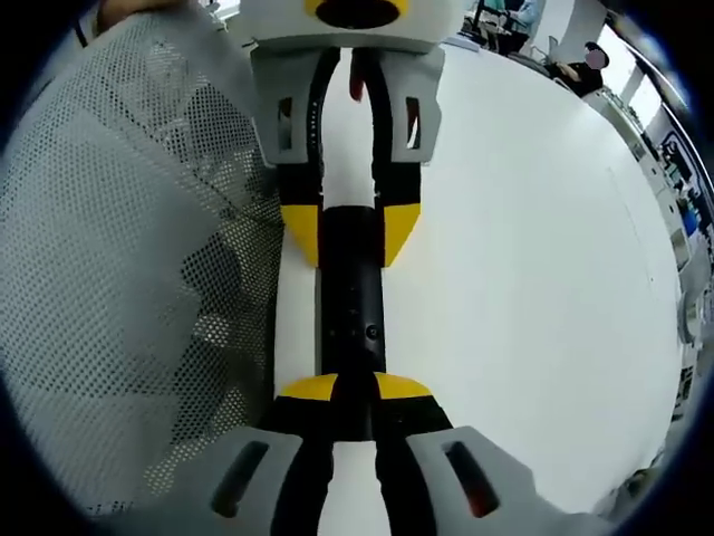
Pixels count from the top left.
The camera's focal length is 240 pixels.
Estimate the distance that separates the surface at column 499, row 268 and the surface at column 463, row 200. 2.6 inches
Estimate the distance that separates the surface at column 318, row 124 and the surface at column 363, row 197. 3.3 inches
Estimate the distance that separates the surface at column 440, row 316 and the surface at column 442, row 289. 0.8 inches
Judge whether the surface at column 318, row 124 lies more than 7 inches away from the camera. no
